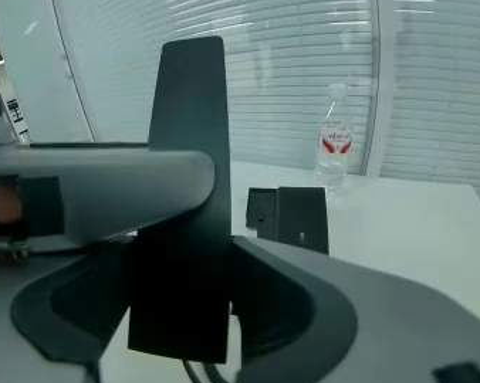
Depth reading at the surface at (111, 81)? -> 619 mm
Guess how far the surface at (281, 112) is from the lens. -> 518 mm
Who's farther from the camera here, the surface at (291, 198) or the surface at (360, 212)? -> the surface at (360, 212)
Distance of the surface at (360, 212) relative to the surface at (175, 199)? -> 439 mm
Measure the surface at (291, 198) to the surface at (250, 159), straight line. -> 320 mm
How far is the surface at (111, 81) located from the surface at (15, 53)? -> 1046 mm
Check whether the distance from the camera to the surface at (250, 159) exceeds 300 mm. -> yes
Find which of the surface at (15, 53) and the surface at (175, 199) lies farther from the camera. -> the surface at (15, 53)
